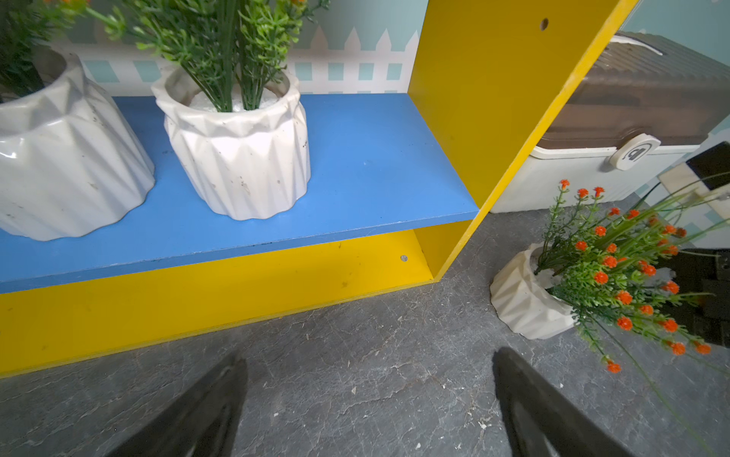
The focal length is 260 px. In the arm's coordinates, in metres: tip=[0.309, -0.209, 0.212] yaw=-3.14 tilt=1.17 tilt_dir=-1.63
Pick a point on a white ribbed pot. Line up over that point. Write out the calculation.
White ribbed pot: pixel (77, 167)
Where the gripper would land: (339, 417)
Gap right in the picture ≈ -0.172 m
Gap up in the picture ≈ 0.096 m
Picture right, in the arm's axes = (cos(yaw), sin(yaw)) = (cos(-3.14), sin(-3.14)) = (-1.000, -0.002)
Picture up, in the arm's axes = (-sin(yaw), cos(yaw)) = (0.002, -1.000)
Move = gap right × picture right + gap up × picture up = -0.172 × (-1.000, -0.002) + 0.096 × (0.002, -1.000) = (0.172, -0.096) m
Target = tip + move = (0.309, -0.209) + (0.172, -0.096) = (0.481, -0.305) m
Distance to move = √(0.172² + (-0.096)²) = 0.197 m
Lined up to begin with (within 0.02 m)? 0.197 ≥ 0.02, so no
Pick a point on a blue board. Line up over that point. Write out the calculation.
Blue board: pixel (386, 184)
Where the gripper would land: (339, 417)
Gap right in the picture ≈ 0.024 m
Gap up in the picture ≈ 0.156 m
Picture right, in the arm's axes = (cos(yaw), sin(yaw)) = (cos(-3.14), sin(-3.14)) = (-1.000, -0.002)
Picture up, in the arm's axes = (-sin(yaw), cos(yaw)) = (0.002, -1.000)
Move = gap right × picture right + gap up × picture up = 0.024 × (-1.000, -0.002) + 0.156 × (0.002, -1.000) = (-0.024, -0.156) m
Target = tip + move = (0.309, -0.209) + (-0.024, -0.156) = (0.285, -0.365) m
Distance to move = √((-0.024)² + (-0.156)²) = 0.158 m
Lined up to begin with (within 0.02 m)? 0.158 ≥ 0.02, so no
